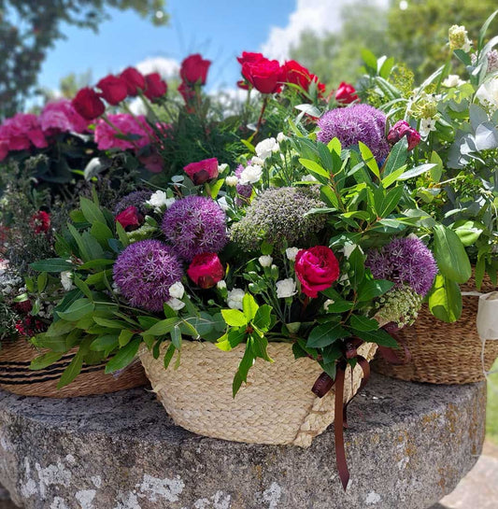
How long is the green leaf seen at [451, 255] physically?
Estimated 0.09 meters.

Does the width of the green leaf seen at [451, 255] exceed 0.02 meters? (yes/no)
Yes.

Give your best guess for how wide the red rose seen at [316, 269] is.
Something like 0.07 meters.

